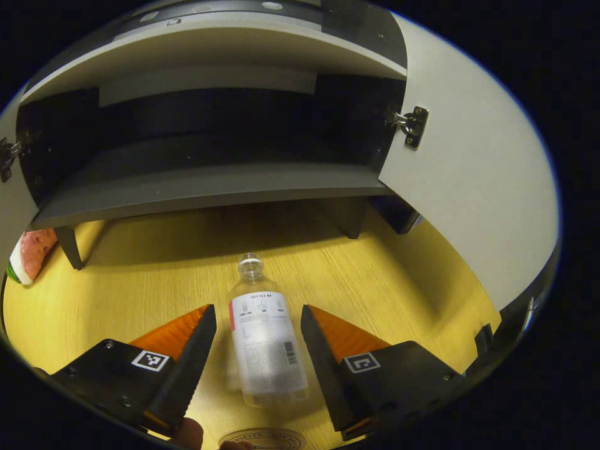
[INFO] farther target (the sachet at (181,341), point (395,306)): Not in view.
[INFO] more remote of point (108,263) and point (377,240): Point (377,240).
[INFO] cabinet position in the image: (205,187)
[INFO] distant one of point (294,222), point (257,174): Point (294,222).
